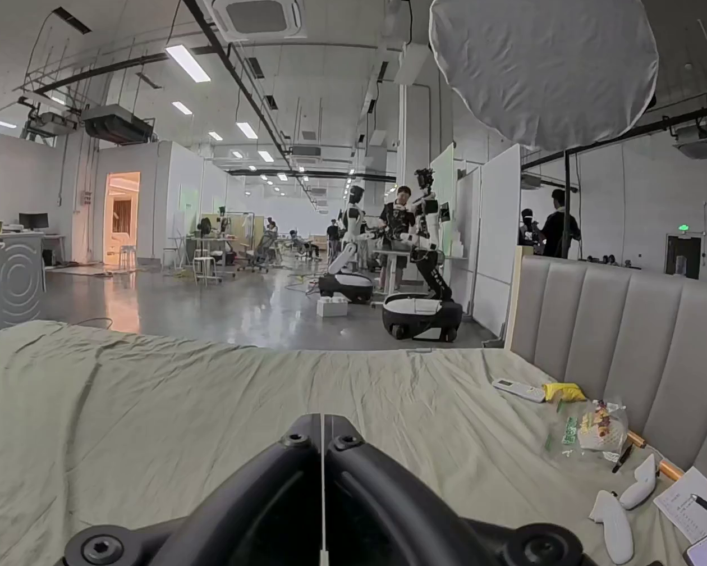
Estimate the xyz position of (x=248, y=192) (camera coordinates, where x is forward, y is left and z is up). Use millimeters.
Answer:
(7075, 2469, 2161)

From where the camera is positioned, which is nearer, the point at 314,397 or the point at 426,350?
the point at 314,397

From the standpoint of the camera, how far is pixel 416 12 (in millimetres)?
3431

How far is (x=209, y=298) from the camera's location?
13.305 ft

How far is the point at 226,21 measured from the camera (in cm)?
252.4

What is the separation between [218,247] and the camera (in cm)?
644.6

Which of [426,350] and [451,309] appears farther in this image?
[451,309]

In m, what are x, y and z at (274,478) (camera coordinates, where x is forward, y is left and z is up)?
(0.069, 0.019, -0.050)

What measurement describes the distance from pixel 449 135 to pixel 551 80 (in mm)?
5718

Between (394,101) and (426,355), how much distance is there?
22.847 feet

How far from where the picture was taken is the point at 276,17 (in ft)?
8.43

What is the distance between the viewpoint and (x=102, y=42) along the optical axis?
368.4cm

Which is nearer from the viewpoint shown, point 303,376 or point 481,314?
point 303,376

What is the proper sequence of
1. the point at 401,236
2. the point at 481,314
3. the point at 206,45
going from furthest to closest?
the point at 206,45 → the point at 481,314 → the point at 401,236

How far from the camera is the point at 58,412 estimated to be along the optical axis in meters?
0.42

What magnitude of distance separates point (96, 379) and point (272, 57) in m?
7.39

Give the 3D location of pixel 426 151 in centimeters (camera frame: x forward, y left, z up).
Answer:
(586.4, -146.6, 257.8)

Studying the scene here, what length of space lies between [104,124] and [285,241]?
493.7 cm

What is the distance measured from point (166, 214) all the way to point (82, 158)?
271.1 cm

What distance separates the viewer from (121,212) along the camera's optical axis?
619.2cm

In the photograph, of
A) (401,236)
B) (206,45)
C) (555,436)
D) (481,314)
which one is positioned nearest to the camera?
(555,436)

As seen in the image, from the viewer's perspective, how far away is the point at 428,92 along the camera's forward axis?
5709 mm

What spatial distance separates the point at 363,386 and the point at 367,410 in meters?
0.12
